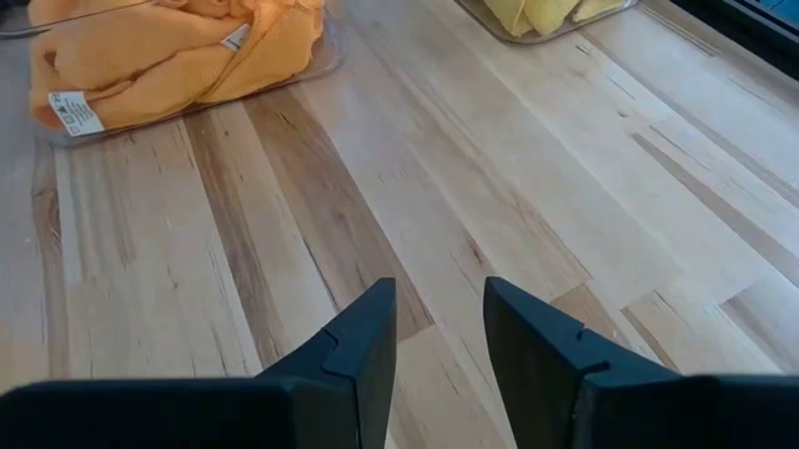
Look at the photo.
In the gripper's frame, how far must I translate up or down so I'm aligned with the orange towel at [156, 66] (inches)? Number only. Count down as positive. -2.4
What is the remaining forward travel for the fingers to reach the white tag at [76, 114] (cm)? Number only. 18.3
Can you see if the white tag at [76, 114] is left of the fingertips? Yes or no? yes
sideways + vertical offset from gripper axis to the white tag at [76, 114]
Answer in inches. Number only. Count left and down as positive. 9.2, -1.2
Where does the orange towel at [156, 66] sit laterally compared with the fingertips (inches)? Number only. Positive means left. 7.0
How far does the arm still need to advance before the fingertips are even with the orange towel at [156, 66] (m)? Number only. 0.191
